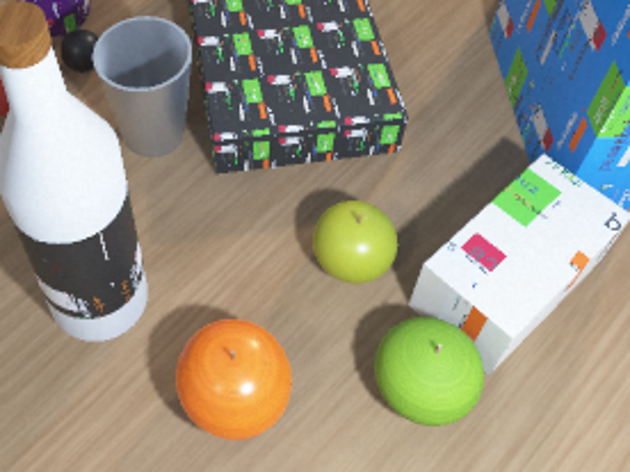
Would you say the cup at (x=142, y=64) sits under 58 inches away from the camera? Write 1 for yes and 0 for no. 1
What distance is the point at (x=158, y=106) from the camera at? 24.8 inches
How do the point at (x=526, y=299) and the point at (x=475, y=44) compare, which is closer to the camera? the point at (x=526, y=299)
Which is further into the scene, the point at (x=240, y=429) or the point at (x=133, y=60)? the point at (x=133, y=60)
